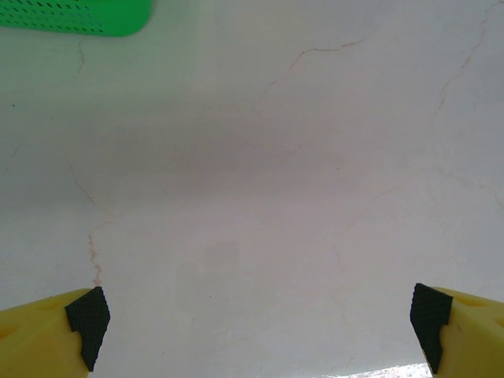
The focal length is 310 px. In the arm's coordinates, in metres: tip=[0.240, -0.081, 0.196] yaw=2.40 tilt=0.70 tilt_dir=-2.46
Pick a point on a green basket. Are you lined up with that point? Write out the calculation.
Green basket: pixel (98, 17)
Going straight down, the gripper lands at: (232, 279)
Error right in the image ≈ -0.116 m
Error up in the image ≈ 0.217 m
Image right, in the arm's axes = (cos(yaw), sin(yaw)) = (cos(2.40), sin(2.40)) = (-0.737, 0.675)
Image up, in the arm's axes = (-sin(yaw), cos(yaw)) = (-0.675, -0.737)
Move = error right × image right + error up × image up = -0.116 × (-0.737, 0.675) + 0.217 × (-0.675, -0.737) = (-0.061, -0.238) m
Goal = tip + move = (0.240, -0.081) + (-0.061, -0.238) = (0.179, -0.319) m
Distance to move = √((-0.061)² + (-0.238)²) = 0.246 m
Lined up (within 0.02 m)? 0.246 ≥ 0.02, so no
